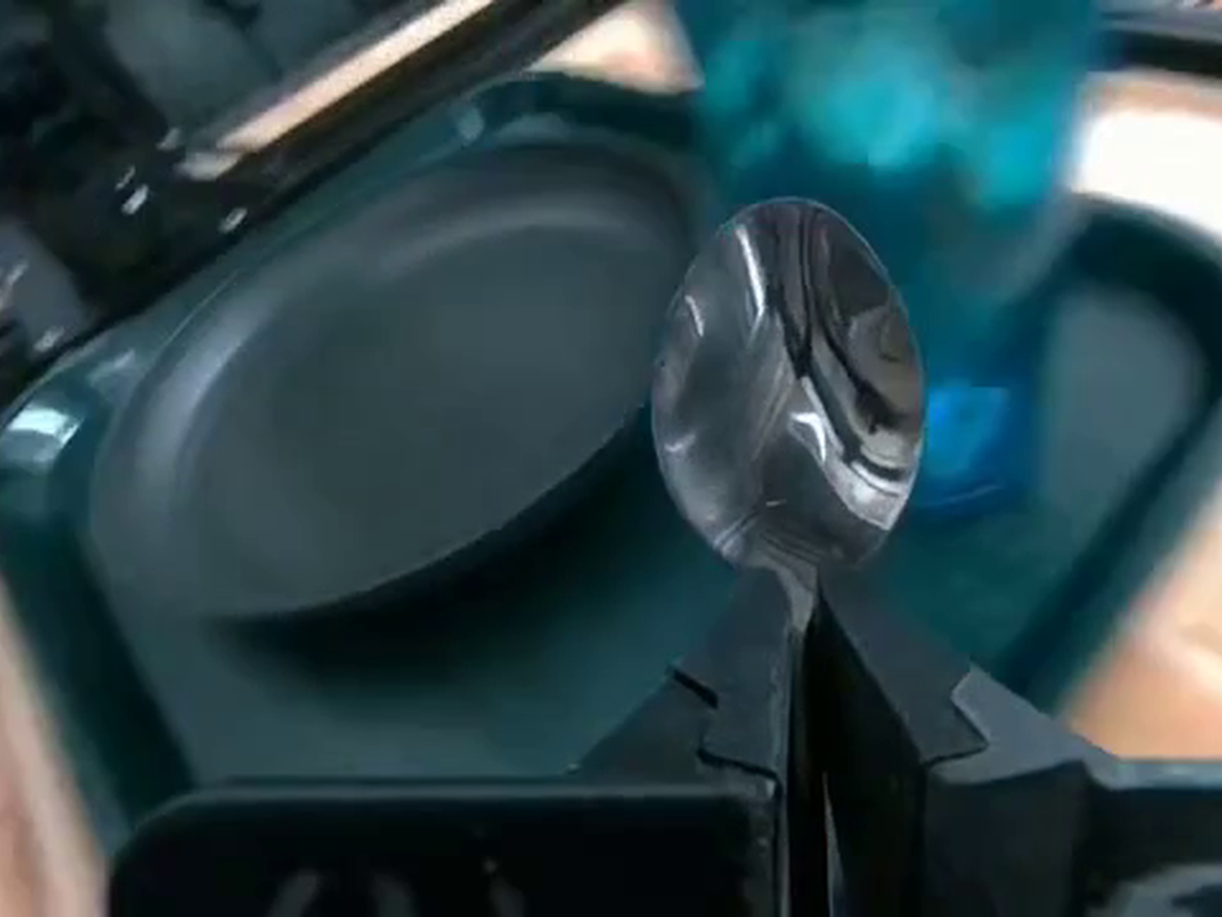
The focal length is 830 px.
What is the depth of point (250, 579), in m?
0.304
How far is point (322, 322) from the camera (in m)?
0.383
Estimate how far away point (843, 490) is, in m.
0.114
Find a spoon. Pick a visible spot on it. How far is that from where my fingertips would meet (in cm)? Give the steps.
Where the fingertips would meet: pixel (796, 601), depth ≈ 10.9 cm
Spoon: pixel (790, 416), depth ≈ 11.6 cm
Forward = object depth − fingertip depth = 11.6 − 10.9 = 0.7 cm
Right of the fingertips ≈ 0.0 cm
Down from the fingertips ≈ -2.5 cm
Total distance = √(forward² + right² + down²) = √(0.7² + 0.0² + (-2.5)²) = 2.6 cm
